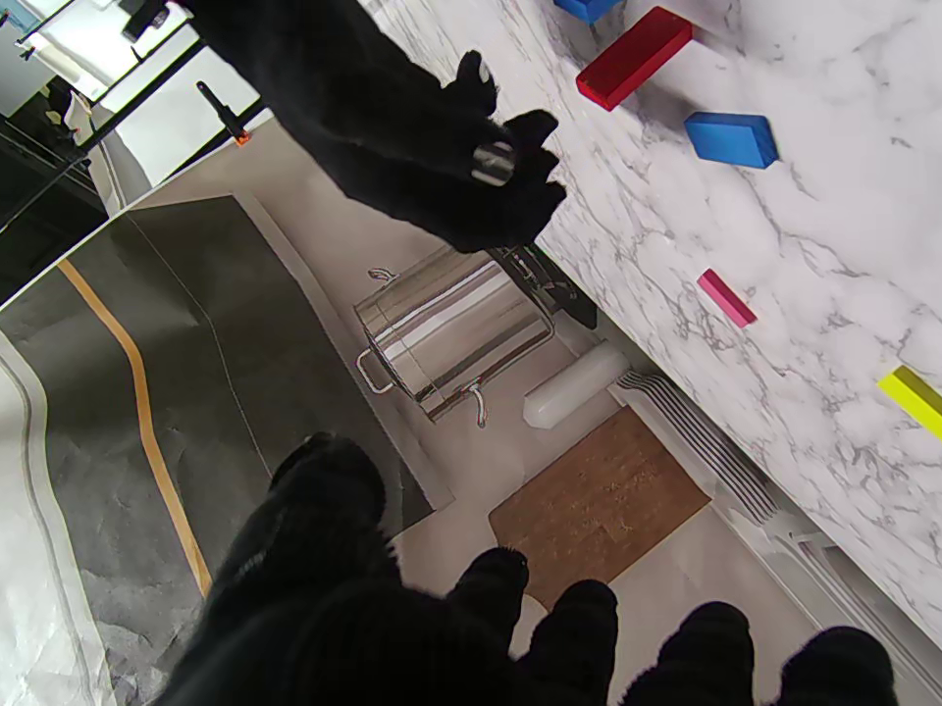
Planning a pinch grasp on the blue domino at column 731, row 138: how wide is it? 0.8 in or so.
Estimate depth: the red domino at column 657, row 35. 8.0 in, roughly.
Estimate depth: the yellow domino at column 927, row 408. Estimated at 9.4 in.
